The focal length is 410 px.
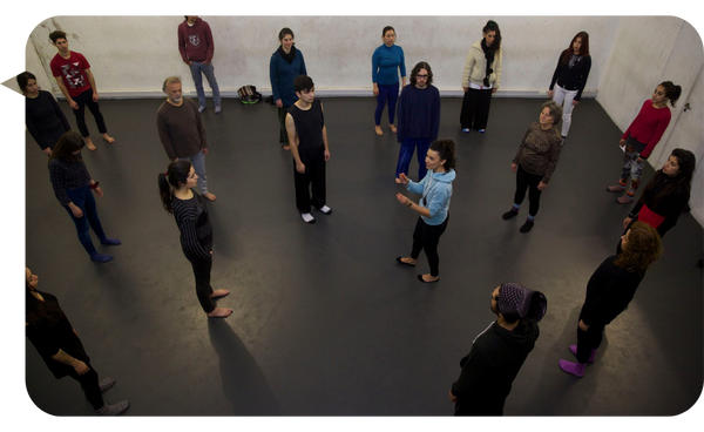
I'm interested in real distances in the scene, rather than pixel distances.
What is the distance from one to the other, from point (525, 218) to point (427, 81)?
2064 millimetres

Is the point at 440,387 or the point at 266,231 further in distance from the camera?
the point at 266,231

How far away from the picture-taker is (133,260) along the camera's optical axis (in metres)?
4.57

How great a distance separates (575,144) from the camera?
6613 millimetres

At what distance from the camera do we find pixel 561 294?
13.6 feet

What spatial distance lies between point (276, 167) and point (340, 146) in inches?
46.4

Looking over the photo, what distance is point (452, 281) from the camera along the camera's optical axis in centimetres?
427

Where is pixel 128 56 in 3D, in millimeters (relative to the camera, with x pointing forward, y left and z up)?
(8031, 4344, 3090)

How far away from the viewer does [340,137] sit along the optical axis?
6.95 metres

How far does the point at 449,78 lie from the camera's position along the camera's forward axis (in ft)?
26.9

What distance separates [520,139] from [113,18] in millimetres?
7627

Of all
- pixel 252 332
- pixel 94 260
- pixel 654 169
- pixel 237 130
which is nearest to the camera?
pixel 252 332

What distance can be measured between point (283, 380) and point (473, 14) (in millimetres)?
7136

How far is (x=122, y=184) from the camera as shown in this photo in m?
5.78

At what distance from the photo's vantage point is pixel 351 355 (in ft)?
11.8

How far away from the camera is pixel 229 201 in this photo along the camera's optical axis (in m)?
5.49

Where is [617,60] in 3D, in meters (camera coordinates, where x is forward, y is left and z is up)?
(7.36, -4.73, 2.77)

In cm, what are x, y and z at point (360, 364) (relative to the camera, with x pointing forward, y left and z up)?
(351, -7, -126)

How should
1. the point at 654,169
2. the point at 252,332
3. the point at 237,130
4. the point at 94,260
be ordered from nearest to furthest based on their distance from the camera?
the point at 252,332
the point at 94,260
the point at 654,169
the point at 237,130

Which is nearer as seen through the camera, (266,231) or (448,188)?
(448,188)

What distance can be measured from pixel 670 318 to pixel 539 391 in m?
1.65

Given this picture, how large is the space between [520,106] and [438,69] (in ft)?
5.70

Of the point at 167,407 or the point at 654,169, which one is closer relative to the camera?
the point at 167,407
